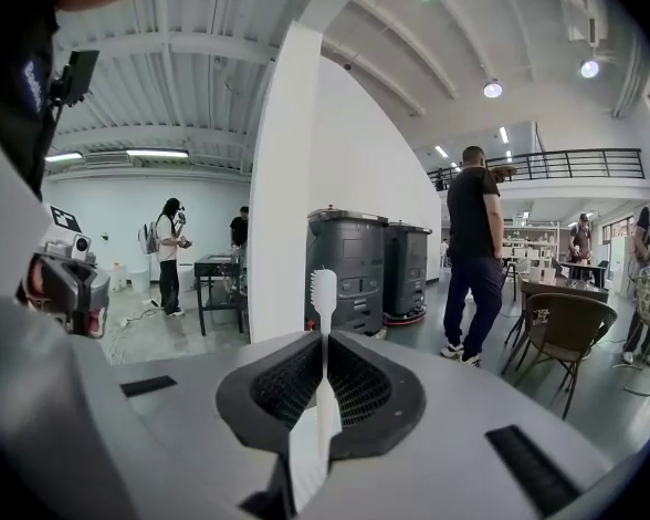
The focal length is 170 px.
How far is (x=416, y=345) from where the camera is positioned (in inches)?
48.26

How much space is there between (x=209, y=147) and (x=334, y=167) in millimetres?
2714

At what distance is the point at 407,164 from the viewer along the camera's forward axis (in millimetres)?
2492

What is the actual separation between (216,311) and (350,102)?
369.7 cm

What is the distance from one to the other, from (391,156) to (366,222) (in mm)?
1956

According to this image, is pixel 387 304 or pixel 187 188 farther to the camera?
pixel 187 188

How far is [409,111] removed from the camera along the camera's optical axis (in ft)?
13.494

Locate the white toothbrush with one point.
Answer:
(323, 297)

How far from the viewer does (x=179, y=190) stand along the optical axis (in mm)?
2994

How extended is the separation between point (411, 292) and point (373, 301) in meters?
0.646

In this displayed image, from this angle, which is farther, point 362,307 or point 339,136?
point 339,136

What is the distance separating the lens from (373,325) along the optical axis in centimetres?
121.2

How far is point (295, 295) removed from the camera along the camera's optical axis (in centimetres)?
75.1

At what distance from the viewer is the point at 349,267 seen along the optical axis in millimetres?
1071

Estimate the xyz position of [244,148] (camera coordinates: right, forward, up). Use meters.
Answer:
(-1.329, 2.268, 1.813)

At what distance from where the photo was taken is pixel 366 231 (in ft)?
3.615

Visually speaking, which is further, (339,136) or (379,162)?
(379,162)

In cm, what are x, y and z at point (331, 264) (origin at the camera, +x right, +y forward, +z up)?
(3.8, 104.7, -3.1)
